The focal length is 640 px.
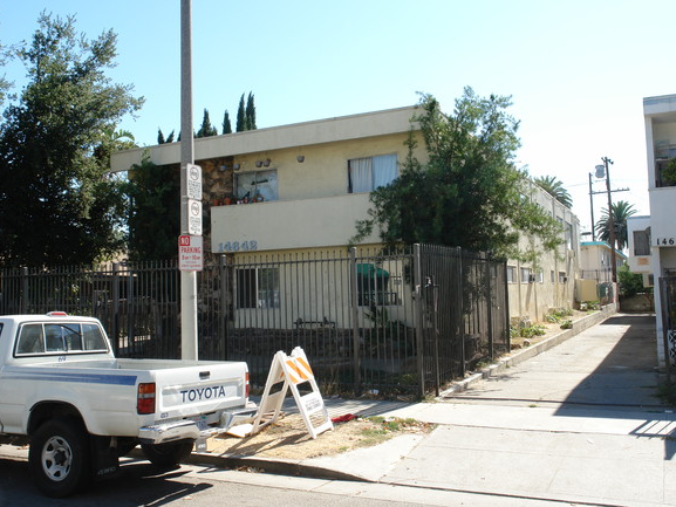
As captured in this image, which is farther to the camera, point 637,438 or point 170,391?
point 637,438

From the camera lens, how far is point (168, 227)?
19630 mm

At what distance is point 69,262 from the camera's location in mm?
19111

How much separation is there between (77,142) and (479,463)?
1533 centimetres

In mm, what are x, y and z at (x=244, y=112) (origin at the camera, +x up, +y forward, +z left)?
(7317, 33455, 4872)

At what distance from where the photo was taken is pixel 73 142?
18.2m

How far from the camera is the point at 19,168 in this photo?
17434 mm

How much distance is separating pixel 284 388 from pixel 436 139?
9557 millimetres

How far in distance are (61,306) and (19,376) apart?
290 inches

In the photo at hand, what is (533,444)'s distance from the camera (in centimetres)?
792

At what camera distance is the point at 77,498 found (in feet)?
20.9

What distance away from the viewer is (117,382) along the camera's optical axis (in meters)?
6.09

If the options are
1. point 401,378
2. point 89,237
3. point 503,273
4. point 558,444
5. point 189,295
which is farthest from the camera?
point 89,237

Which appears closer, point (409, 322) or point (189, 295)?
point (189, 295)

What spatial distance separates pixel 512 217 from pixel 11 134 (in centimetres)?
1340

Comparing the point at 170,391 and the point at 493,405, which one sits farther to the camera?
the point at 493,405

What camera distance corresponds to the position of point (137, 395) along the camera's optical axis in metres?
5.96

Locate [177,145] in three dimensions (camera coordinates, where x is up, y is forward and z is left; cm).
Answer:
(334, 1994, 497)

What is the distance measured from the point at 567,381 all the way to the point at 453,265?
329cm

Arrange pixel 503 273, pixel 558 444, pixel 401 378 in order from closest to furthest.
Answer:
pixel 558 444 → pixel 401 378 → pixel 503 273

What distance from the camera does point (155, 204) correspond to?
63.5 ft

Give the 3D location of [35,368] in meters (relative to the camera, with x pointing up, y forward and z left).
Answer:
(-1.19, 6.69, 3.13)

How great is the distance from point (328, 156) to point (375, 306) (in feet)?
26.9
